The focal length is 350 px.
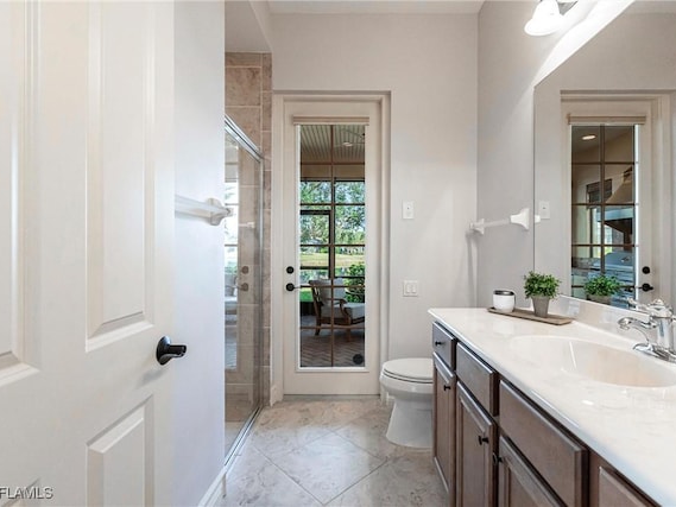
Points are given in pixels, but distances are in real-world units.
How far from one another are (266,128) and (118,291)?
219 centimetres

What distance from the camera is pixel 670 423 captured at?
63 centimetres

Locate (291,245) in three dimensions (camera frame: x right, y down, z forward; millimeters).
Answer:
(-367, -67, 2823)

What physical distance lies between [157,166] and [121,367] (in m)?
0.47

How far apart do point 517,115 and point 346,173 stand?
4.22ft

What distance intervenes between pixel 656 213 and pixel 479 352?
29.7 inches

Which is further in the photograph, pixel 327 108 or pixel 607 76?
pixel 327 108

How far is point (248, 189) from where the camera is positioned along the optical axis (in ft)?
7.96

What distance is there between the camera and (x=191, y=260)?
141 centimetres

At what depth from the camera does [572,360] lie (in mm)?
1191

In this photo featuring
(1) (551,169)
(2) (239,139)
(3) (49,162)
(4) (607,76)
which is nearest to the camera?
(3) (49,162)

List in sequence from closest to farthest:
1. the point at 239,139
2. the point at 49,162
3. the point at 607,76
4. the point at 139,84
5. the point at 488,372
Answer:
the point at 49,162 < the point at 139,84 < the point at 488,372 < the point at 607,76 < the point at 239,139

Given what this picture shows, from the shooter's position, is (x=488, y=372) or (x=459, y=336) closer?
(x=488, y=372)

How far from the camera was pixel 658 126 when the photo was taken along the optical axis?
43.8 inches

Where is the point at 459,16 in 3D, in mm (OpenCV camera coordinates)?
(914, -1781, 2577)

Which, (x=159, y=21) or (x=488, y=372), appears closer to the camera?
(x=159, y=21)

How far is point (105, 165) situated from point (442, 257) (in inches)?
91.4

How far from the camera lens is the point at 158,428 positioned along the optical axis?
2.87 feet

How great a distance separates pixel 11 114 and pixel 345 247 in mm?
2384

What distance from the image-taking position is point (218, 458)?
1691 millimetres

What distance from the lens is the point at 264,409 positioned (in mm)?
2618

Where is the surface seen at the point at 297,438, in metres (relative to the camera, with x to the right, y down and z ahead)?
(-0.25, 1.17, 2.20)

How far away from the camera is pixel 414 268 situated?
8.66ft
